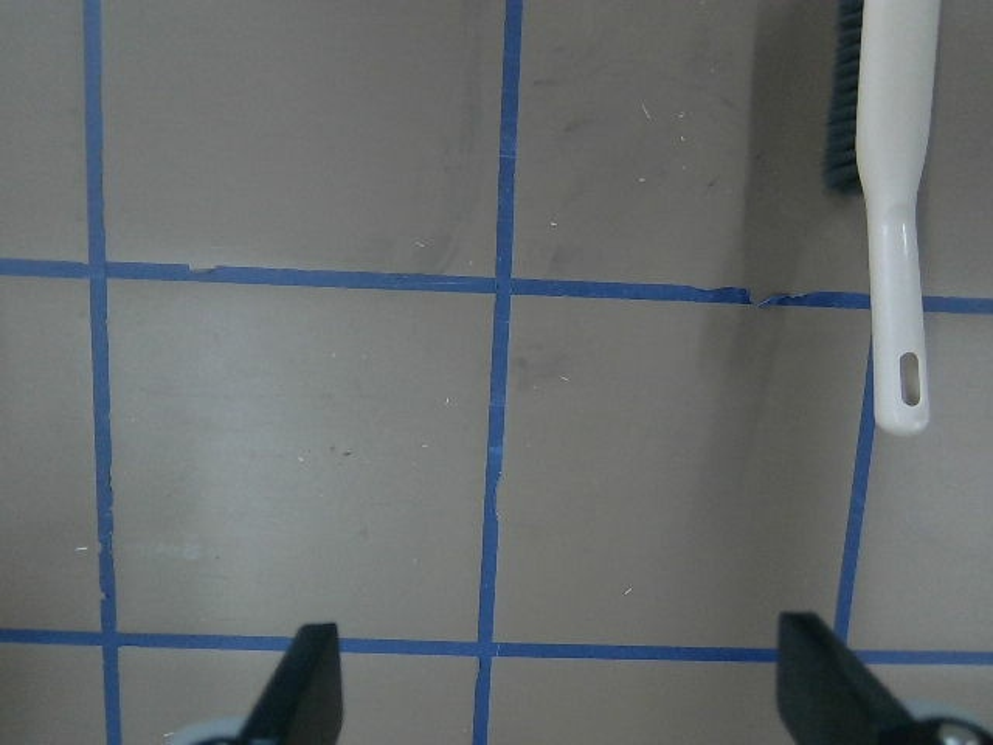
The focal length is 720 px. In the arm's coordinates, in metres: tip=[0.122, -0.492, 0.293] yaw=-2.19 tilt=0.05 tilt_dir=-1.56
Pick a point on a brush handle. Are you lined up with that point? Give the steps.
Brush handle: pixel (897, 27)
Going straight down, the gripper lands at: (505, 431)
Error right in the picture ≈ 0.207 m
Error up in the picture ≈ 0.219 m
Picture right, in the arm's axes = (cos(yaw), sin(yaw)) = (cos(-2.19), sin(-2.19)) = (-0.580, -0.814)
Picture up, in the arm's axes = (-sin(yaw), cos(yaw)) = (0.814, -0.580)
Move = error right × picture right + error up × picture up = 0.207 × (-0.580, -0.814) + 0.219 × (0.814, -0.580) = (0.058, -0.296) m
Goal = tip + move = (0.122, -0.492) + (0.058, -0.296) = (0.180, -0.788) m
Length of the move = √(0.058² + (-0.296)²) = 0.302 m
Lined up (within 0.02 m)? 0.302 ≥ 0.02, so no
